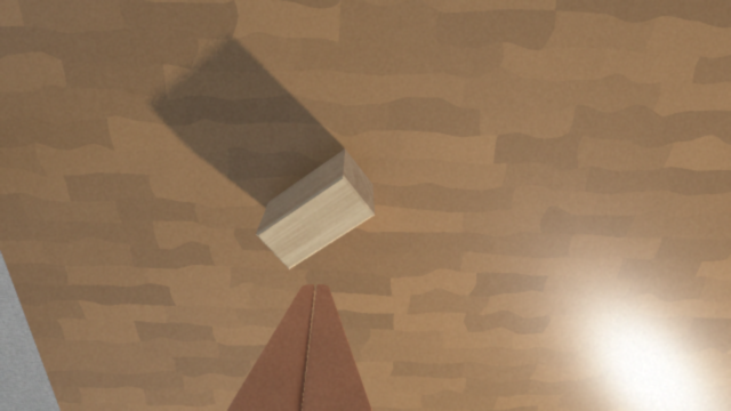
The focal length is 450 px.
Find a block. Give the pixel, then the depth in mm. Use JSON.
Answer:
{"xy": [316, 210], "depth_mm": 250}

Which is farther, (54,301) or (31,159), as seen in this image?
(54,301)

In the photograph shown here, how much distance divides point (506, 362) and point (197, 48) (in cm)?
31.9

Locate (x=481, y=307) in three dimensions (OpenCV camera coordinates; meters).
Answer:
(0.087, 0.077, 0.339)

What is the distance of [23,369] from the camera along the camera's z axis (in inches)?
48.73

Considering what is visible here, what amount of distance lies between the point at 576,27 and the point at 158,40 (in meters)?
0.23

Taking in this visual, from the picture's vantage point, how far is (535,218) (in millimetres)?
305

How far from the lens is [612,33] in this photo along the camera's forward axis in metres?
0.25

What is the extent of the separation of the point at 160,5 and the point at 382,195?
167mm

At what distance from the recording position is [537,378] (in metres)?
0.37

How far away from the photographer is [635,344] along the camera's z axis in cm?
35.7

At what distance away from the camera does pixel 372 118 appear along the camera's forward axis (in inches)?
10.74

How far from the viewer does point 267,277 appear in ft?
1.06

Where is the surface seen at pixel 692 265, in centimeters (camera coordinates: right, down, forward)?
(23.5, 4.3, 32.4)

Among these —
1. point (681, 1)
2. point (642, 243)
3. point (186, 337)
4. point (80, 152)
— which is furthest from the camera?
point (186, 337)

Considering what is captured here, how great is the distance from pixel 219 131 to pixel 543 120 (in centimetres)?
19.7

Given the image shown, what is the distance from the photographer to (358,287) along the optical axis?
1.078ft

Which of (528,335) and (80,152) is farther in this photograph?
(528,335)
